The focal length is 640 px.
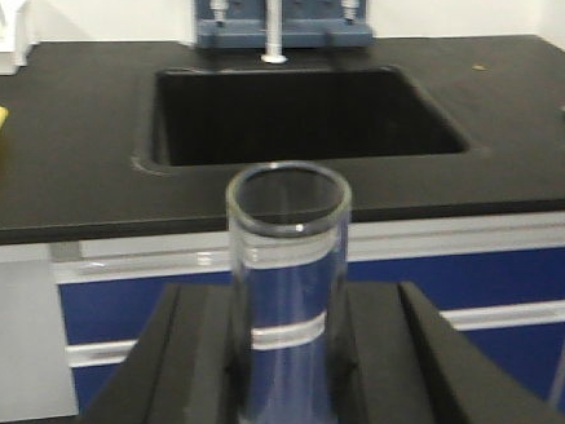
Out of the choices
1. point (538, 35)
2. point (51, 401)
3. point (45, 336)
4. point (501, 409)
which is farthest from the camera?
point (538, 35)

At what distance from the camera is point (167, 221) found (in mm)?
793

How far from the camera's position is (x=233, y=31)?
1343 mm

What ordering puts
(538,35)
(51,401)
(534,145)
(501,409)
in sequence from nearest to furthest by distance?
(501,409), (534,145), (51,401), (538,35)

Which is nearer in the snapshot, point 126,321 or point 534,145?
point 126,321

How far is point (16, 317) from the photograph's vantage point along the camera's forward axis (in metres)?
1.238

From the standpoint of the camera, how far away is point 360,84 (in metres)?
1.318

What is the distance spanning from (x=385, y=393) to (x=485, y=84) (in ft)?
4.080

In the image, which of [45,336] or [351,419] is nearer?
[351,419]

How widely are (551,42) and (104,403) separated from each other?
161.9cm

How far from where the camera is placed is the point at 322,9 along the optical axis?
141.3cm

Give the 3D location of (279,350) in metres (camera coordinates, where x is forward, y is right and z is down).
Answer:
(0.100, 0.000, 0.021)

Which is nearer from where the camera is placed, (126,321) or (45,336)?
(126,321)

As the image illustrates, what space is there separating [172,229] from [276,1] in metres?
0.652

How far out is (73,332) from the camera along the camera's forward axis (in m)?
0.888

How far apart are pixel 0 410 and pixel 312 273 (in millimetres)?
1480

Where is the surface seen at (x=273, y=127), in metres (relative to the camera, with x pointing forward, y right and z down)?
(1.337, -0.019, -0.179)

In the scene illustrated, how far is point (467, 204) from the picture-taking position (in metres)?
0.858

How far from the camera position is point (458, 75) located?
128.9cm

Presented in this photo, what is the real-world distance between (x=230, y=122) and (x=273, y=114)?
0.297 ft

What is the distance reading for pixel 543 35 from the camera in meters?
1.533

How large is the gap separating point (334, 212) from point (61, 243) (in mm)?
760

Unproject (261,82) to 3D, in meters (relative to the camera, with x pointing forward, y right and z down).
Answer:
(1.281, -0.042, -0.265)
